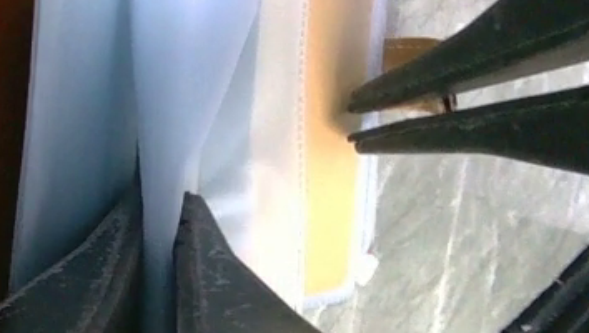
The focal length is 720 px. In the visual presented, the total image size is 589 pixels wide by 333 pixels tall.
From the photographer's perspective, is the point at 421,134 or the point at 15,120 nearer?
the point at 15,120

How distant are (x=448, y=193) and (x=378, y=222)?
3.9 centimetres

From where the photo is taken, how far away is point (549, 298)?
13.38 inches

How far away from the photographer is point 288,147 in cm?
16.2

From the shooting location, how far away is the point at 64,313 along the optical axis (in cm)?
8.2

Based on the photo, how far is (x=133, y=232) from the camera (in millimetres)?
119

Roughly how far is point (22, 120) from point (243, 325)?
5.6 cm

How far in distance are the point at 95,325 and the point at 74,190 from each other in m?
0.039

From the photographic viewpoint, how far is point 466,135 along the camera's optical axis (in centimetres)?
13.9

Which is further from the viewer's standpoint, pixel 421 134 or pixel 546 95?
pixel 421 134

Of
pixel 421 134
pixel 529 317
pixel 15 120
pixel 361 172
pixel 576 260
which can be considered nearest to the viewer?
pixel 15 120

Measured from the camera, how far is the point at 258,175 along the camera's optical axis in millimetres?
156

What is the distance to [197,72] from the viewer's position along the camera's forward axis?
0.122 m

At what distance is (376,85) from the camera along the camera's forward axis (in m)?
0.158

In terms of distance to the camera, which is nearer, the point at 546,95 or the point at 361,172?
the point at 546,95

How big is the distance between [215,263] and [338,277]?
0.289 feet

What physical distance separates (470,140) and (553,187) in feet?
0.638

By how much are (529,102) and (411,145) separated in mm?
29

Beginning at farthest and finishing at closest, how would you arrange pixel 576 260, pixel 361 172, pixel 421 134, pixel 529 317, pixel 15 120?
pixel 576 260, pixel 529 317, pixel 361 172, pixel 421 134, pixel 15 120

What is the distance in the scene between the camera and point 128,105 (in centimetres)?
12.1

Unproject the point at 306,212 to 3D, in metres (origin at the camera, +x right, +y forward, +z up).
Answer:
(0.002, 0.170, -0.010)

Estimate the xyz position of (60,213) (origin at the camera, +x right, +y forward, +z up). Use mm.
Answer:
(-38, 114, -8)

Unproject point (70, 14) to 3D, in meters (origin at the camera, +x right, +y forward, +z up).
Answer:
(-0.034, 0.105, 0.023)
